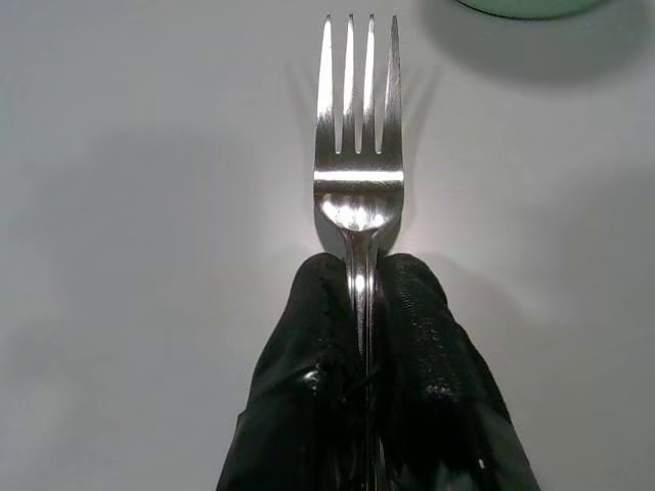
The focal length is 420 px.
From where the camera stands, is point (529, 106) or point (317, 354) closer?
point (317, 354)

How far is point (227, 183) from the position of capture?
4.94 inches

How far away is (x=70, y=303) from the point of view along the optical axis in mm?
115

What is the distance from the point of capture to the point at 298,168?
12.5 cm

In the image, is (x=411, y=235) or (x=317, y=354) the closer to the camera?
(x=317, y=354)

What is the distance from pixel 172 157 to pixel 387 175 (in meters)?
0.070

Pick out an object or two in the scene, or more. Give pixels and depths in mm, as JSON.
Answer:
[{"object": "silver fork", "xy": [358, 152], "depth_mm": 109}]

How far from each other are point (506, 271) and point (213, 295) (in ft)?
0.255

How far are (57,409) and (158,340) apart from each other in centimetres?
2.9

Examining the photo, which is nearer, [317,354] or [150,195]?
[317,354]

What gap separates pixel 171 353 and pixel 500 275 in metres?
0.088

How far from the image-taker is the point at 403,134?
0.415 feet

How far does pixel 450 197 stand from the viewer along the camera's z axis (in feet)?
0.385

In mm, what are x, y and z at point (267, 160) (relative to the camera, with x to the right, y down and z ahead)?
(-19, -25, 127)

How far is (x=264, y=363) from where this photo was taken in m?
0.066

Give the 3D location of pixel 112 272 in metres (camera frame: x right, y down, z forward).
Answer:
(-0.062, 0.009, 0.118)

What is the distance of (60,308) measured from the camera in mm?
115

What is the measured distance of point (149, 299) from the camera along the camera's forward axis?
0.372ft
